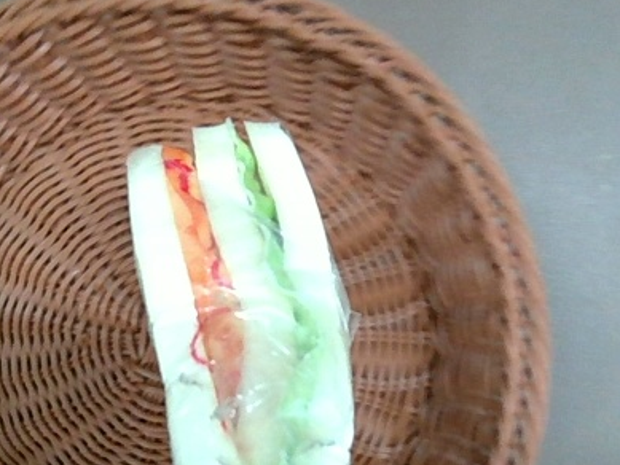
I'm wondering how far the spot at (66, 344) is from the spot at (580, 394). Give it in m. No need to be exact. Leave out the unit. 0.24
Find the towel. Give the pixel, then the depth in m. Not in view.
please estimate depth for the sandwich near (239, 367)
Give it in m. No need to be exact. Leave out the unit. 0.11
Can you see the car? No.
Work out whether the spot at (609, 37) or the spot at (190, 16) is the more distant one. spot at (609, 37)
